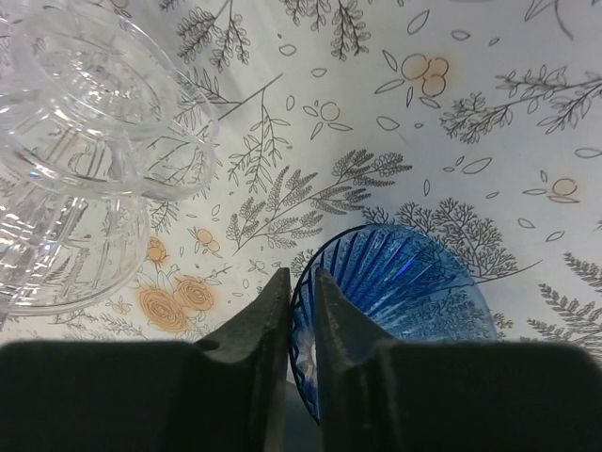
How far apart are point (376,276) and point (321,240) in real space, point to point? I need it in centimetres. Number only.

3.8

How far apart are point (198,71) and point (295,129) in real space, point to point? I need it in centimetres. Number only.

5.1

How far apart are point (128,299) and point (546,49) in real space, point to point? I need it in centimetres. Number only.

28.6

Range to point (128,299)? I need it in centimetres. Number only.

27.5

